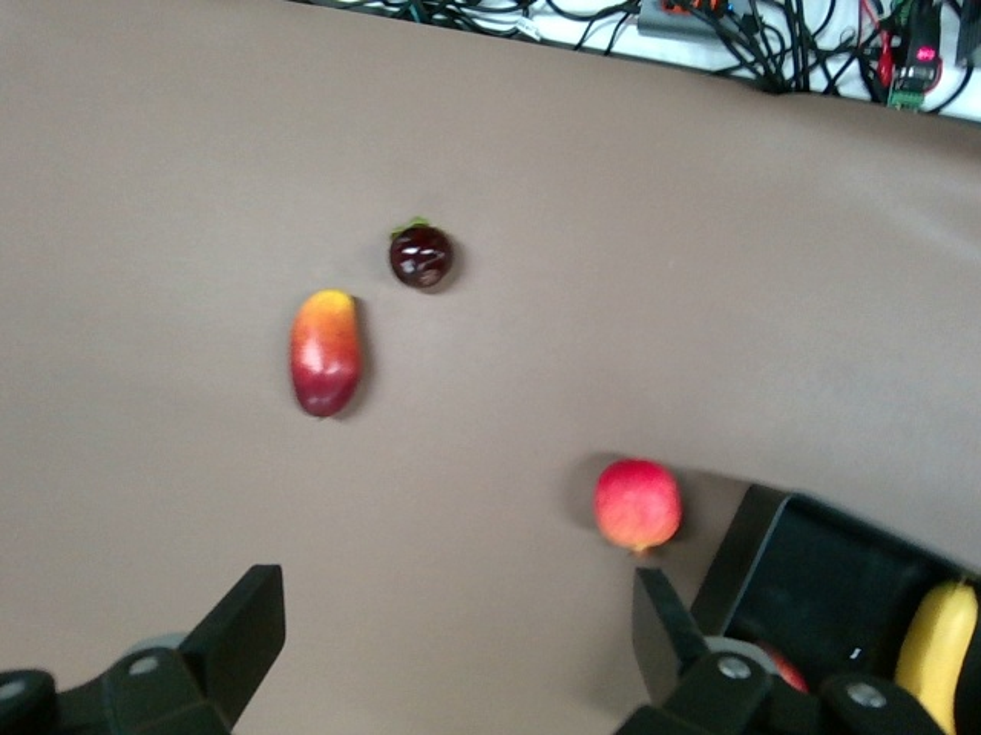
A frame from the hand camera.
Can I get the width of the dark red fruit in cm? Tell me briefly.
5.8 cm or so.
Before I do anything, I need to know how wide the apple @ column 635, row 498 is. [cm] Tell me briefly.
7.4 cm wide.
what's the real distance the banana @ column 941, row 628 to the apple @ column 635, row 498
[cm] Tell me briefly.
Somewhere around 28.4 cm.
